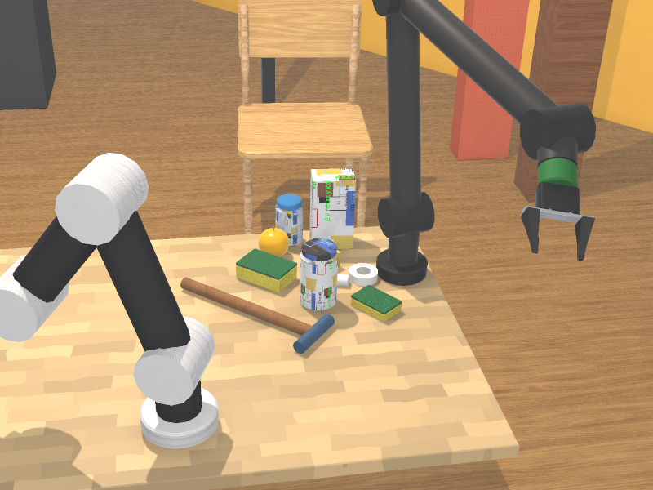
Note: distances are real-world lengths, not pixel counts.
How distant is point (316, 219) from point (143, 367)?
693 mm

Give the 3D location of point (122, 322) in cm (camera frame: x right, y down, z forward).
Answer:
(-40.5, 15.4, 178.1)

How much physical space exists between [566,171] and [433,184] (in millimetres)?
2285

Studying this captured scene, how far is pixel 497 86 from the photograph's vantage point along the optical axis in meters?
1.548

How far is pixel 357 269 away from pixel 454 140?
83.43 inches

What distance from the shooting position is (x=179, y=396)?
1426 mm

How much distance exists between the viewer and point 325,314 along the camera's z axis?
1.779m

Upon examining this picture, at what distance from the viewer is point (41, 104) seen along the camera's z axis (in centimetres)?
429.1

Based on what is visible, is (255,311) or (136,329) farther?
(255,311)

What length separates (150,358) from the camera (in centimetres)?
140.0

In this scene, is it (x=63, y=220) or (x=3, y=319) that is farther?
(x=3, y=319)

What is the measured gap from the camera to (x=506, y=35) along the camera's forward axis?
3.657 metres

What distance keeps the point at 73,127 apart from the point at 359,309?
2.678 m

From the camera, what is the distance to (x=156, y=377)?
1.417 m

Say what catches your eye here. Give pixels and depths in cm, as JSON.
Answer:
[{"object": "jar", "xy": [290, 217], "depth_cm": 200.6}]

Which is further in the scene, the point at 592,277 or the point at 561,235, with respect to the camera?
the point at 561,235

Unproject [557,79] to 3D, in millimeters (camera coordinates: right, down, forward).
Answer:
(860, -617, 3338)

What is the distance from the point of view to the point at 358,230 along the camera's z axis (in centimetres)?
212.3
